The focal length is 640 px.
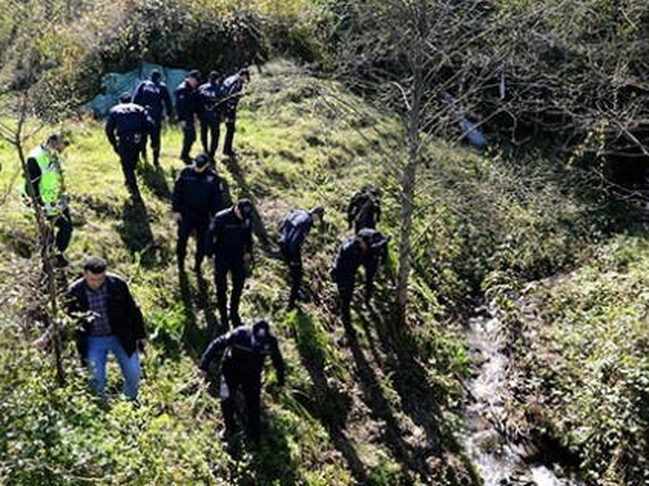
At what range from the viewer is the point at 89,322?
6.19m

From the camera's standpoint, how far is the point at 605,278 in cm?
1316

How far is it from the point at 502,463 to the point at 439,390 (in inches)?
58.3

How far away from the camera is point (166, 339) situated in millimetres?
8135

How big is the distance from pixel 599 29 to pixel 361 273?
24.4ft

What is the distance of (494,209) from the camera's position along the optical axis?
36.2ft

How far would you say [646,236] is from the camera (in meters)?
15.6

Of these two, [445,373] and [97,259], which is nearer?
[97,259]

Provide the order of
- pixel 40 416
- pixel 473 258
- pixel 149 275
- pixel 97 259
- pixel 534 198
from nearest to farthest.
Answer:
1. pixel 40 416
2. pixel 97 259
3. pixel 149 275
4. pixel 534 198
5. pixel 473 258

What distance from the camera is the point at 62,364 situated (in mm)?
5616

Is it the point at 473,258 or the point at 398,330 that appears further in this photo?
the point at 473,258

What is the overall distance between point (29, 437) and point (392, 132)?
556 inches

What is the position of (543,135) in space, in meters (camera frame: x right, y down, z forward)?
(7.14, -3.50, 20.68)

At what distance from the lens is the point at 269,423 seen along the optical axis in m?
7.74

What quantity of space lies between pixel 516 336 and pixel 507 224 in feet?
13.1

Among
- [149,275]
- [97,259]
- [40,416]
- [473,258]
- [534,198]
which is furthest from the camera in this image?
[473,258]

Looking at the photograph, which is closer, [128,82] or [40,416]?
[40,416]

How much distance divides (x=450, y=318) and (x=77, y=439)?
9.07 m

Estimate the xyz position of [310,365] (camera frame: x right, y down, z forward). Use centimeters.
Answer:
(-20, 177, 919)

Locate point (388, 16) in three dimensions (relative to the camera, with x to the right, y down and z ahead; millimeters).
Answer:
(954, -3360, 9405)

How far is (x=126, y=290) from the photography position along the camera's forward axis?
6.27 m

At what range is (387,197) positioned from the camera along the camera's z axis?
1486 centimetres

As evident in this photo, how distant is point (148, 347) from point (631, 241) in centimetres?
1214
